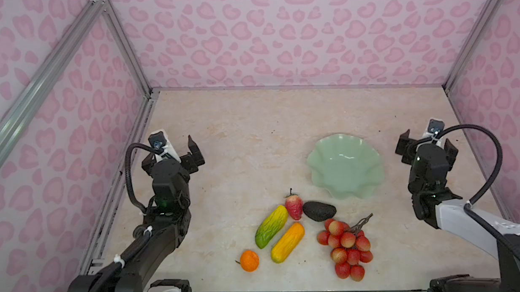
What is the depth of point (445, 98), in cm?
121.5
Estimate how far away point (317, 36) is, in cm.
110.1
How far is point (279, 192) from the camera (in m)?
0.952
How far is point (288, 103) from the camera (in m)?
1.191
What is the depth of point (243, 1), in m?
0.997
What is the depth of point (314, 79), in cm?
124.5
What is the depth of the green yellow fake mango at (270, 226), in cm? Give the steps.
Endpoints: (254, 242), (287, 209)
Actual span: about 12.0 cm
Span in pixels = sqrt((287 - 254)^2 + (242 - 209)^2) = 47 px
Focal length: about 320 px
Depth = focal length * actual span / span in pixels = 320 * 12.0 / 47 = 81.7 cm
